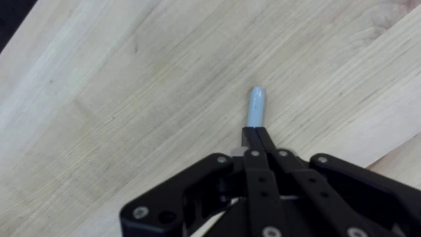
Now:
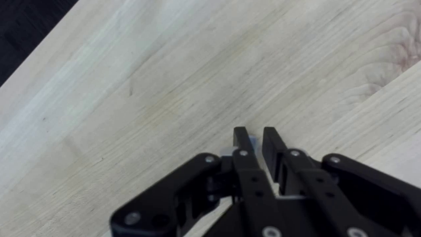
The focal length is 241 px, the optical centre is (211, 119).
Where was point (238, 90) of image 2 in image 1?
[244, 40]
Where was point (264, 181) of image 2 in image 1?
on the gripper
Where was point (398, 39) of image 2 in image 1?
out of view
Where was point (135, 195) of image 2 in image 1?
[148, 150]
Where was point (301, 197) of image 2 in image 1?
on the gripper
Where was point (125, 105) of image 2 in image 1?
[131, 62]
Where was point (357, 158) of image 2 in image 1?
[360, 102]
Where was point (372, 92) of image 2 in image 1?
[376, 35]
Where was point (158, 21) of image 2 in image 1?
out of view
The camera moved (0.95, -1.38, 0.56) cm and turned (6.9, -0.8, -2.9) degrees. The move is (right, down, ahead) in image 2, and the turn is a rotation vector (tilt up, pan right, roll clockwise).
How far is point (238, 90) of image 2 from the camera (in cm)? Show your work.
Match in image 1: (244, 40)
Lens distortion: small
Without the rotation = (244, 40) rotated by (-6.9, 0.8, 2.9) degrees = (249, 73)
Disparity in y = 73 - 90 = -17 px
Pixels from centre = 73 - 119 = -46 px
Depth = (focal length * move down - pixels from centre * move ahead) / disparity = (241 * (-1.38) - (-46) * 0.56) / (-17) = (-332.58 - (-25.76)) / (-17) = -306.82 / (-17) = 18.0 cm
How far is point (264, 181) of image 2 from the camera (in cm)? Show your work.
Match in image 1: it moves with the camera, so can't triangulate
Estimated depth: about 9.6 cm
